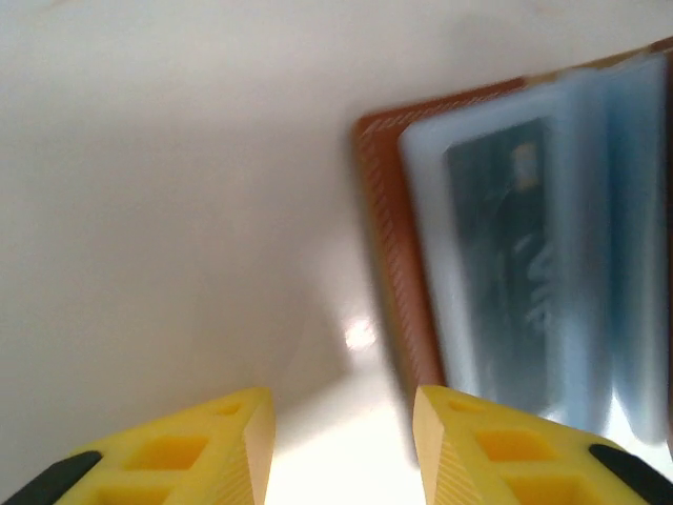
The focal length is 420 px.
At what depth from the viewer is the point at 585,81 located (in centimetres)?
10.8

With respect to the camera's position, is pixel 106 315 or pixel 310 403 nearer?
pixel 106 315

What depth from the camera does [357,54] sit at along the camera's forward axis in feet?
0.307

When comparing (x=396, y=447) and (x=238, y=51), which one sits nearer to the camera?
(x=238, y=51)

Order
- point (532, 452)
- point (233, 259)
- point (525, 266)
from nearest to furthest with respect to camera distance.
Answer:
point (532, 452)
point (233, 259)
point (525, 266)

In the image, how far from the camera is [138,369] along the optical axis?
3.28 inches

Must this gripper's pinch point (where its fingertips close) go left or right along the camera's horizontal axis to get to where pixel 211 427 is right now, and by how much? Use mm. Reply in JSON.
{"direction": "left", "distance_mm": 23}

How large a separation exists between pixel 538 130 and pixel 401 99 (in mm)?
36

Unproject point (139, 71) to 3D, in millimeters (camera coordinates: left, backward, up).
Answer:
(36, -75, 33)

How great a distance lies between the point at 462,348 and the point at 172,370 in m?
0.069

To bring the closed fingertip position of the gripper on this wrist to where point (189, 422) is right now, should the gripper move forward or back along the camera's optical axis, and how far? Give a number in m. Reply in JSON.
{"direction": "back", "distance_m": 0.020}

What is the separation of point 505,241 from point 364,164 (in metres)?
0.042

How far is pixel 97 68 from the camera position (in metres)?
0.072

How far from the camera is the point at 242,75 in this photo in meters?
0.083

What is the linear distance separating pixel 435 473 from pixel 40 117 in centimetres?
9.4

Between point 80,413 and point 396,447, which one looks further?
point 396,447

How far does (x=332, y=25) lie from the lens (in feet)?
0.295

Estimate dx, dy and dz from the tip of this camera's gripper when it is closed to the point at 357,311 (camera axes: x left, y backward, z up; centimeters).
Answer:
(-0.3, -1.1, 2.0)

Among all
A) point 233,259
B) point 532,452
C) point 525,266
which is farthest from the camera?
point 525,266

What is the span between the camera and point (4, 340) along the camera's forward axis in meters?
0.072

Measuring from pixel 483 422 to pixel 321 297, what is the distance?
0.147ft

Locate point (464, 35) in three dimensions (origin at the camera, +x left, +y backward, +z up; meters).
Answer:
(-0.033, -0.106, 0.056)

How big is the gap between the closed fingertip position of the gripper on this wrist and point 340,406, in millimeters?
14

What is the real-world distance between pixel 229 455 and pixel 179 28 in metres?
0.075

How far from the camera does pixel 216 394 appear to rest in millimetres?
91

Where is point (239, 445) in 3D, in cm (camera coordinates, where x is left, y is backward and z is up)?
(1.6, -6.7, -3.2)

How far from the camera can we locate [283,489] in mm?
103
